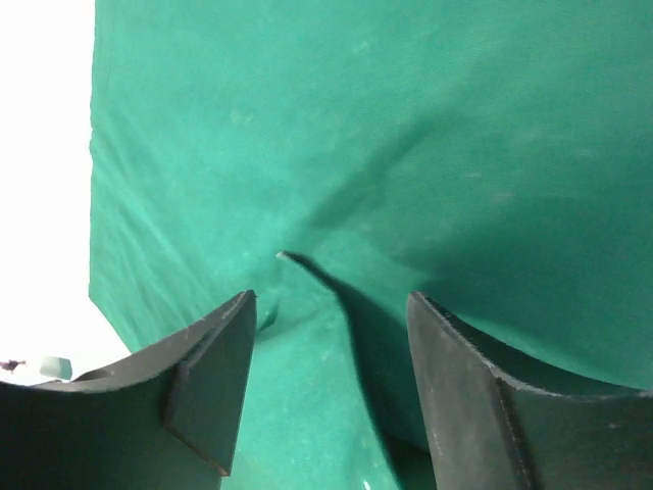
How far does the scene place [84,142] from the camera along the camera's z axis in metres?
0.310

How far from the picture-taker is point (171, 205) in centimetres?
26.0

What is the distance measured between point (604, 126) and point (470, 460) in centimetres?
8.4

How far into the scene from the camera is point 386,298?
170 mm

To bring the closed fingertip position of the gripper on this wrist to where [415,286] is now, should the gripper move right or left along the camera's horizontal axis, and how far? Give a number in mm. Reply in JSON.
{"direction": "right", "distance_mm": 33}

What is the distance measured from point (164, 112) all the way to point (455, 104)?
16.9 centimetres

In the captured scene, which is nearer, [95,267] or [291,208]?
[291,208]

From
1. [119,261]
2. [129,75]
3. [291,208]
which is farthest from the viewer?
[119,261]

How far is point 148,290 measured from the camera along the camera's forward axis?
1.199ft

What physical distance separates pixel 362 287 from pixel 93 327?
1.833 feet

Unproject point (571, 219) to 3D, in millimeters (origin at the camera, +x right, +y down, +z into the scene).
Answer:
(65, -9, 108)

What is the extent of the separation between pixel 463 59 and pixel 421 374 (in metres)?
0.095

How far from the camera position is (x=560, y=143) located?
0.103 meters

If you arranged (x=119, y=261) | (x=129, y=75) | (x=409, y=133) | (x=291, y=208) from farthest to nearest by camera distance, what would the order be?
1. (x=119, y=261)
2. (x=129, y=75)
3. (x=291, y=208)
4. (x=409, y=133)

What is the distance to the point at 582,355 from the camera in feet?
0.409

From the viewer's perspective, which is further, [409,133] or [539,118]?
[409,133]

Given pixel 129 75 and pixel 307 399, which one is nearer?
pixel 307 399

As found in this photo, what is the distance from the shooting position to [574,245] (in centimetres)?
11.1

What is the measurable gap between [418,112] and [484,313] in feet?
0.239

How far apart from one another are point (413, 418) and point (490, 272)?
0.098 meters

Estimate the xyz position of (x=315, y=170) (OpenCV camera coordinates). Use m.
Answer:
(-0.008, -0.033, 0.165)

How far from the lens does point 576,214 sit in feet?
0.351

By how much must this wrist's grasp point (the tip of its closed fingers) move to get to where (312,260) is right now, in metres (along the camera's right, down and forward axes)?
(-0.009, -0.013, 0.042)

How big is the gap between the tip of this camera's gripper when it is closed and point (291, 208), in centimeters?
5.4

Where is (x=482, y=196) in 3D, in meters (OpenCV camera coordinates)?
(0.046, -0.017, 0.124)

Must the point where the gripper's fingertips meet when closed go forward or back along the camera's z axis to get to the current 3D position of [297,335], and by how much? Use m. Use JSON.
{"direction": "forward", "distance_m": 0.062}

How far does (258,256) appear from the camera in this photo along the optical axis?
21.7 cm
